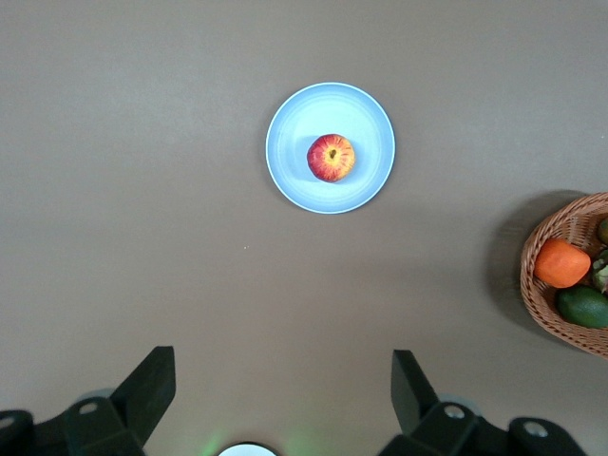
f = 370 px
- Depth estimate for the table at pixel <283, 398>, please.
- 682 millimeters
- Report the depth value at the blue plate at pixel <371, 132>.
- 576 millimeters
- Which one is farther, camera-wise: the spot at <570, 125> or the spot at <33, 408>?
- the spot at <33, 408>
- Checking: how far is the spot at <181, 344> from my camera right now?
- 664 millimeters
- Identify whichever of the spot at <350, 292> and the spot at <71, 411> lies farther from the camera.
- the spot at <350, 292>
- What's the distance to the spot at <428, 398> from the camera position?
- 115 millimeters
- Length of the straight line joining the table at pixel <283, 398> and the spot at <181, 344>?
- 212 millimeters
